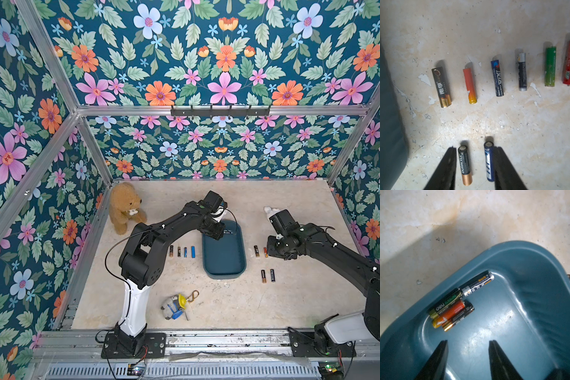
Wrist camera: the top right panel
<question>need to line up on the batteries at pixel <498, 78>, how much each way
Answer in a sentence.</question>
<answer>In the wrist camera view, aligning the jaws with the batteries at pixel <498, 78> takes a move of 0.030 m to the right and 0.023 m up.</answer>
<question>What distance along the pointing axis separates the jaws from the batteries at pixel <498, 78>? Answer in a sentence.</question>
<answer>Along where the gripper points, the separation between its tips and the batteries at pixel <498, 78> is 0.078 m.</answer>
